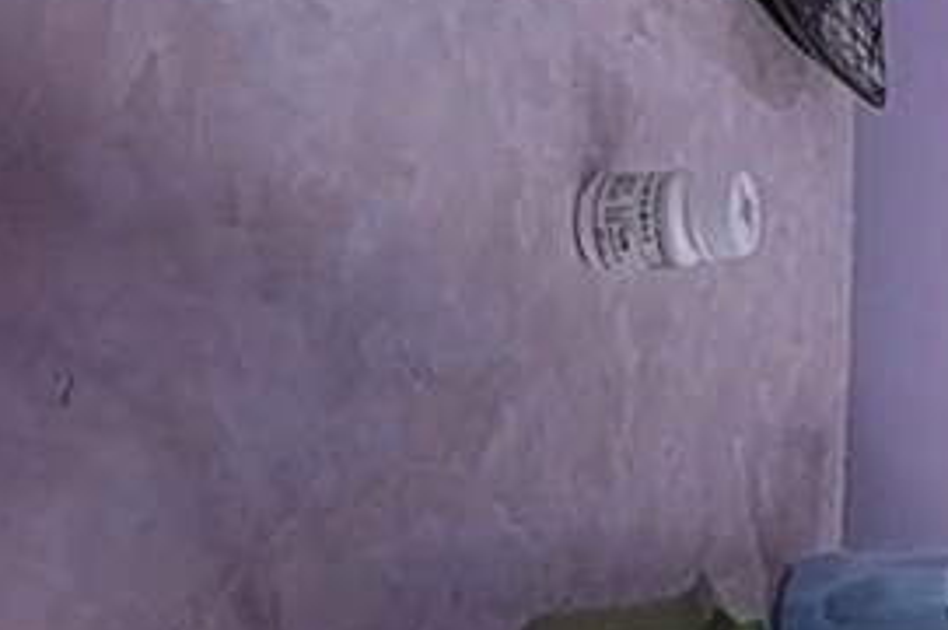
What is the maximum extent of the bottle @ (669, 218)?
I'd say 5.6cm.
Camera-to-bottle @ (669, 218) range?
About 36.4cm.
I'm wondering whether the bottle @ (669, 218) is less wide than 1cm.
Nope.
